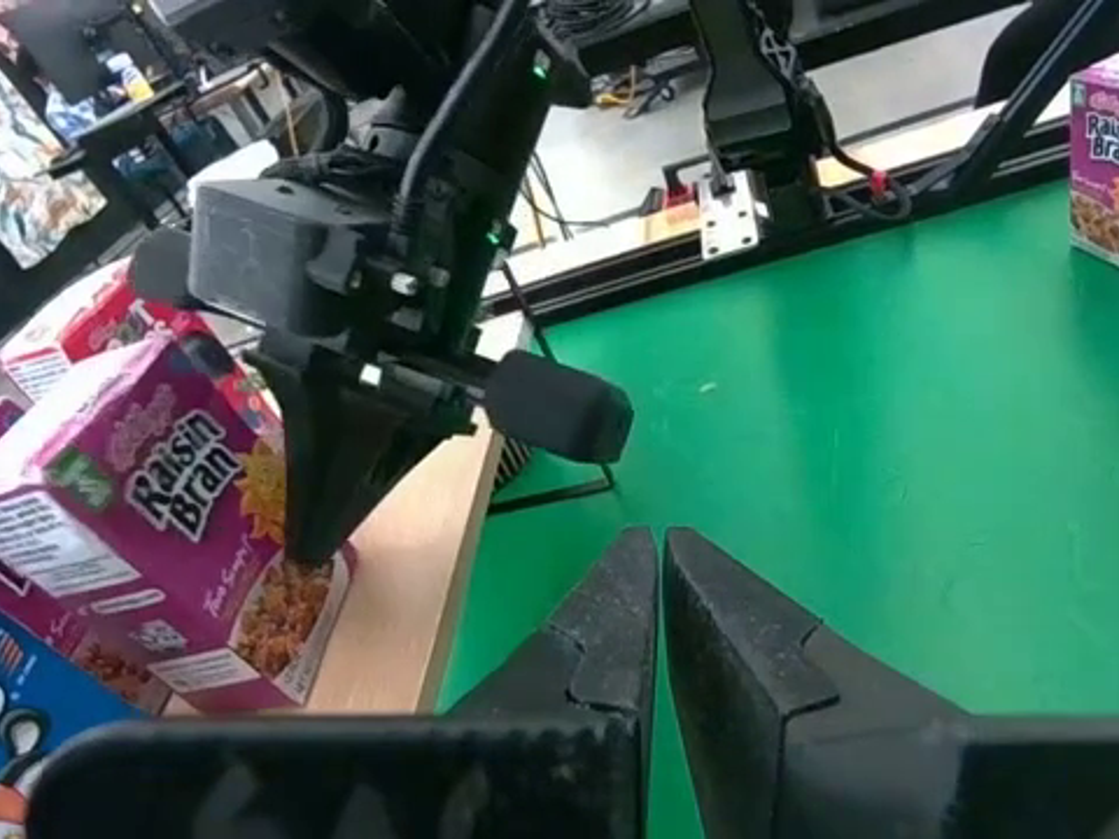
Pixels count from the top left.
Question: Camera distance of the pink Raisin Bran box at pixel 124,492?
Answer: The pink Raisin Bran box at pixel 124,492 sits about 22.1 cm away.

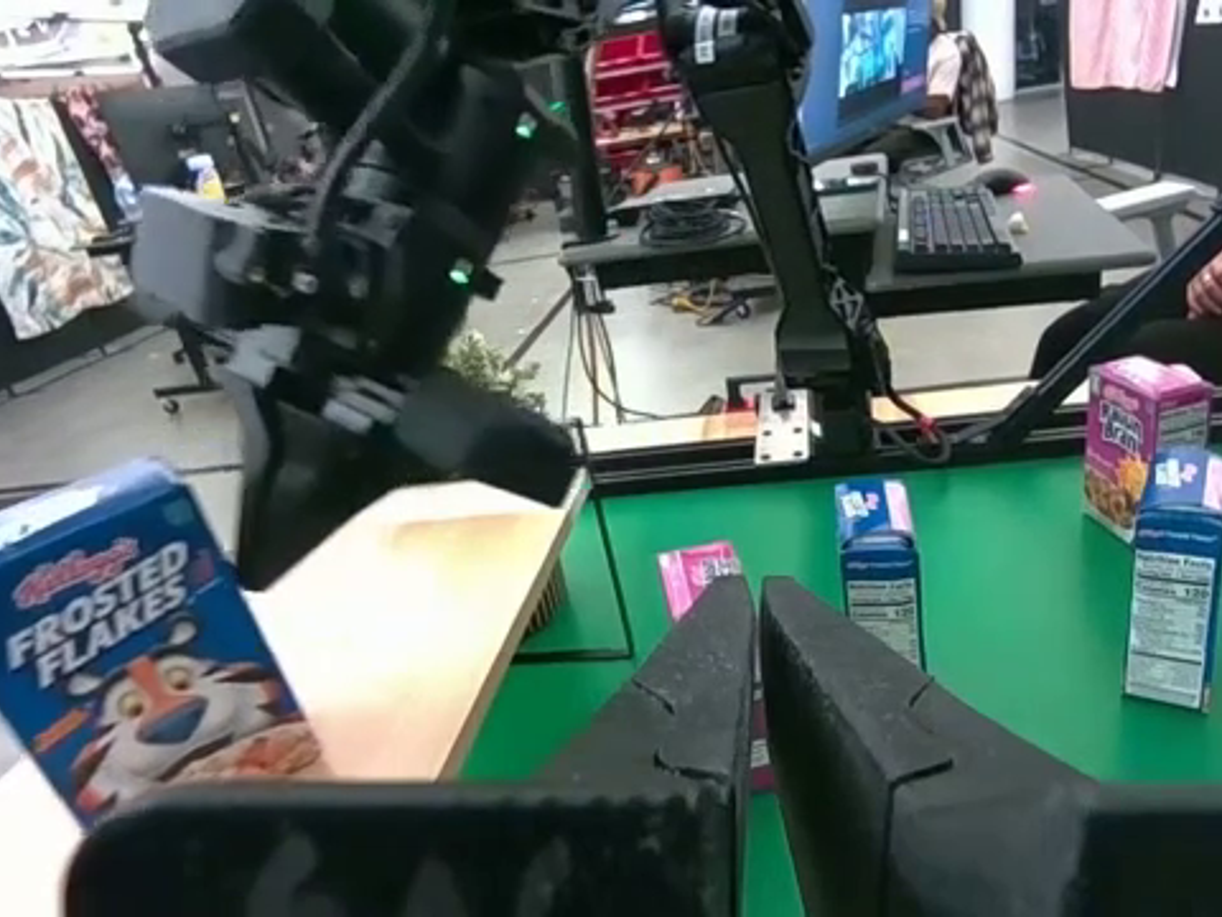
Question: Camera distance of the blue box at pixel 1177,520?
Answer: The blue box at pixel 1177,520 sits about 40.7 cm away.

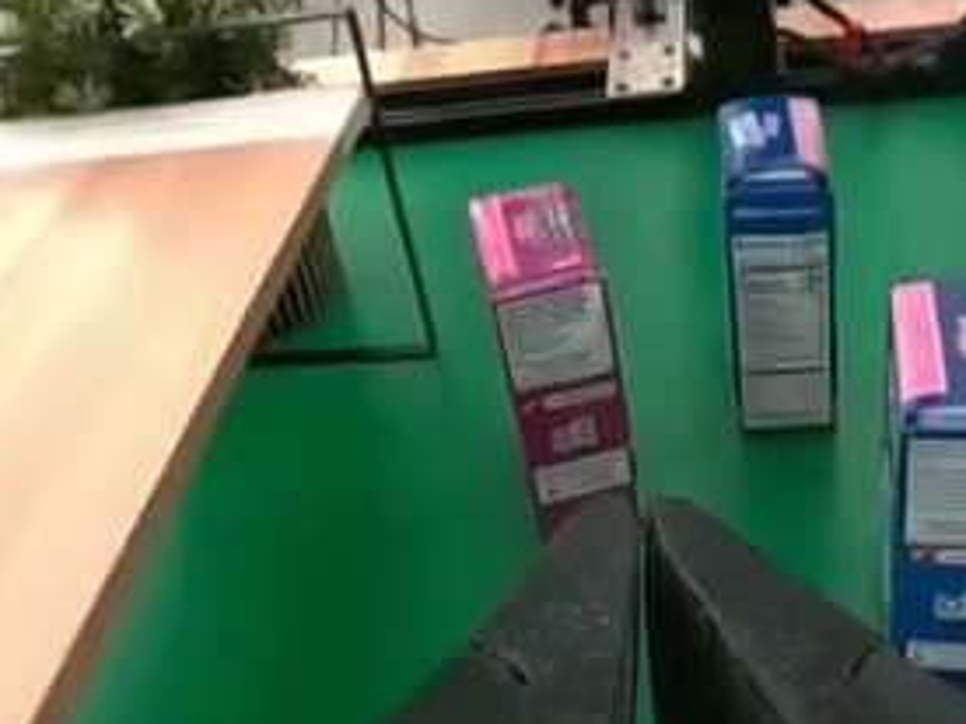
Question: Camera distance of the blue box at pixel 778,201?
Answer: The blue box at pixel 778,201 sits about 41.9 cm away.

